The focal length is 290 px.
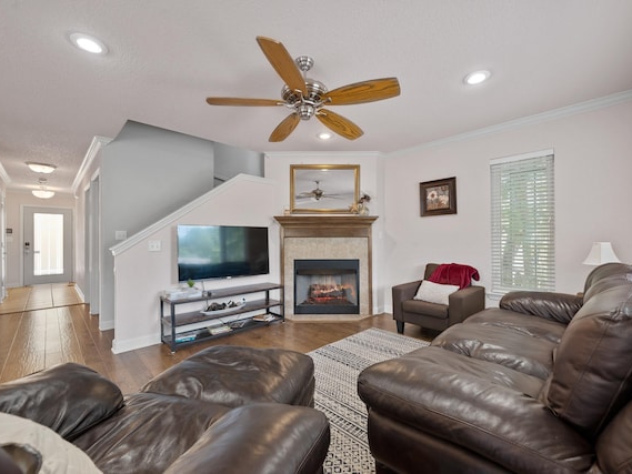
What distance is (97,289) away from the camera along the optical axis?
14.7 feet

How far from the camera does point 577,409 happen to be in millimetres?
804

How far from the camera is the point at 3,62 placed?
2.17 metres

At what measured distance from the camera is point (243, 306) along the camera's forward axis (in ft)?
11.9

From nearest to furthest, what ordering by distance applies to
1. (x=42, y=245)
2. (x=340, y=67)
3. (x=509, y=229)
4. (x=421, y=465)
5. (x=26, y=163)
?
(x=421, y=465), (x=340, y=67), (x=509, y=229), (x=26, y=163), (x=42, y=245)

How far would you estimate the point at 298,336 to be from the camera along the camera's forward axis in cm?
338

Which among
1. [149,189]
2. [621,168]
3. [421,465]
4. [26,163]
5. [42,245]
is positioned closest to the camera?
[421,465]

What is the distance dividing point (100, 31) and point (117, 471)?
7.61ft

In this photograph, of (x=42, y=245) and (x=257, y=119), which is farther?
(x=42, y=245)

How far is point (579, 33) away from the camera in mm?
1828

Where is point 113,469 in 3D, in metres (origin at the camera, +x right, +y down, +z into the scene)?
(-0.58, 0.67, 0.87)

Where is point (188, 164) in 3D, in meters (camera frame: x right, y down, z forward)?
(-1.88, -1.07, 4.40)

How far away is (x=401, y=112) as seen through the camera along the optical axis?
302cm

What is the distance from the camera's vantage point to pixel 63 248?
8058 mm

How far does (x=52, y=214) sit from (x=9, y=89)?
22.8 feet

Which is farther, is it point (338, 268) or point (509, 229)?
point (338, 268)

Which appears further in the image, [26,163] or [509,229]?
[26,163]

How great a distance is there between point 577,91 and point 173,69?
3435 millimetres

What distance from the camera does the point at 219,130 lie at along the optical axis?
3.53 metres

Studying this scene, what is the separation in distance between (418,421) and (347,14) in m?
2.07

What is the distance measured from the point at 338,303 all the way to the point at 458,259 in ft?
5.85

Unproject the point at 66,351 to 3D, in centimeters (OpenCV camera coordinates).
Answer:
(-253, 116, 308)

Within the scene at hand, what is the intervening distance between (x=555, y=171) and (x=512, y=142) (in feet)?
1.85
